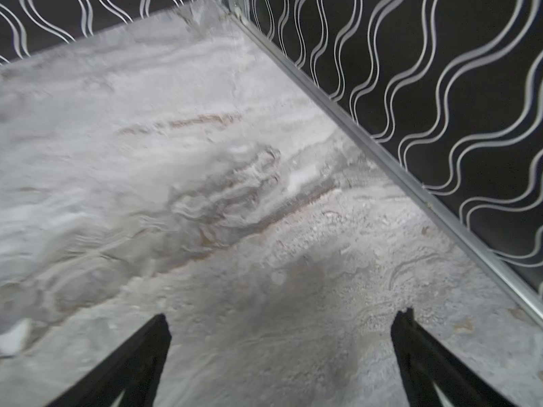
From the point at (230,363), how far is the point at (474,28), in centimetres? 25.4 centimetres
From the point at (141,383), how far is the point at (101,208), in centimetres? 15.9 centimetres
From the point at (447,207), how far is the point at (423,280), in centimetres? 9.5 centimetres
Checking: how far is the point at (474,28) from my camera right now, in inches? 5.4 inches
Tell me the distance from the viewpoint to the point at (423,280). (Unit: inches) 6.4 inches
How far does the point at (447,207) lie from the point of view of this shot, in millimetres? 216 millimetres
